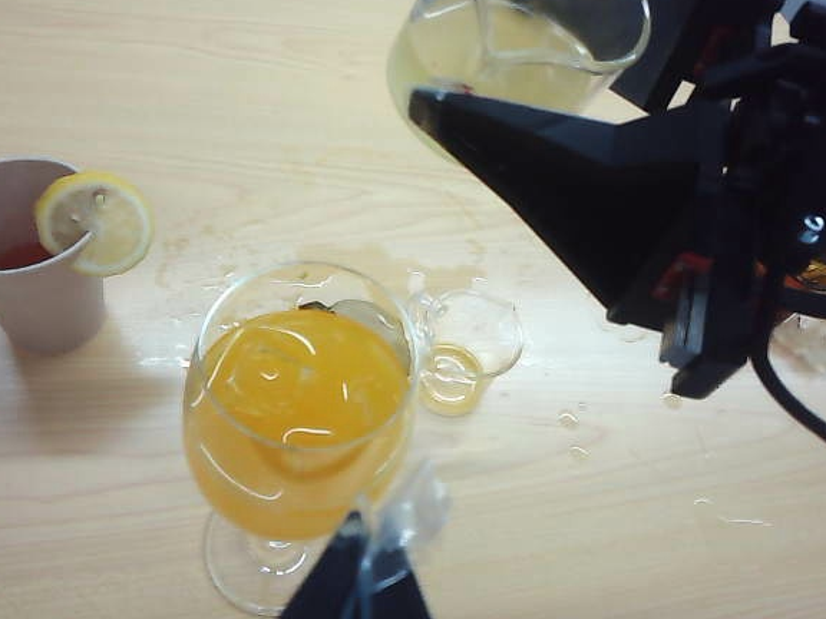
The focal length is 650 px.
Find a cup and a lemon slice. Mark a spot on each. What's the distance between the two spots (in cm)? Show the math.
Cup: pixel (48, 305), depth ~ 33.3 cm
Lemon slice: pixel (98, 204), depth ~ 32.1 cm
Offset in the image plane ~ 6.0 cm
Depth offset = 33.3 - 32.1 = 1.2 cm
Straight-line distance = sqrt(offset in the image plane**2 + depth offset**2) = sqrt(6.0**2 + 1.2**2) = 6.1 cm
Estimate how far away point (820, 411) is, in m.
0.48
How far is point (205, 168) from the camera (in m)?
0.48
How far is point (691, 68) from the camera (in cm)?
21.7
